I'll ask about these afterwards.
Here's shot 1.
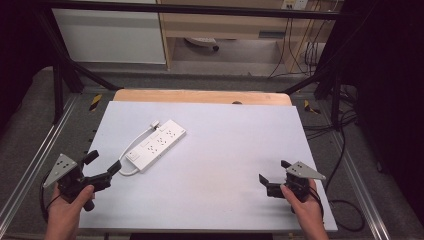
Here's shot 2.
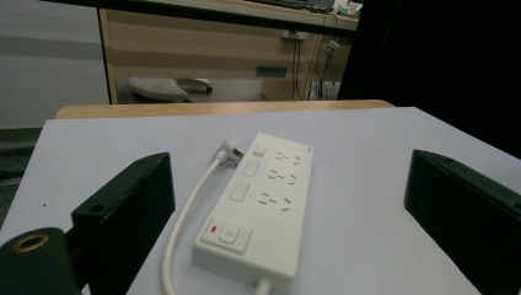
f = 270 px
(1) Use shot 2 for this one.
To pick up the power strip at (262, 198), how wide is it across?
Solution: around 0.082 m
